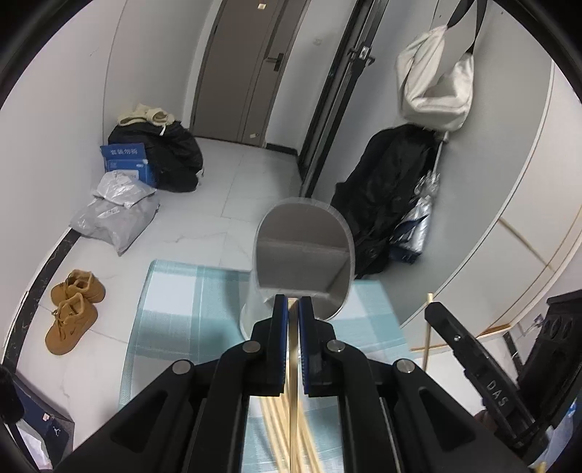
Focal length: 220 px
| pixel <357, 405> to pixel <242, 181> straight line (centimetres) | 163.7 |
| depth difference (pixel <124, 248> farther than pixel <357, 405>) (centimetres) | 71.4 |
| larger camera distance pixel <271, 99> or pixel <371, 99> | pixel <271, 99> |
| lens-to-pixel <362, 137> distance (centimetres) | 86.4 |
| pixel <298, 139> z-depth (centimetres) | 224.9 |
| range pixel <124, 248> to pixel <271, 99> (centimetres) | 198.7 |
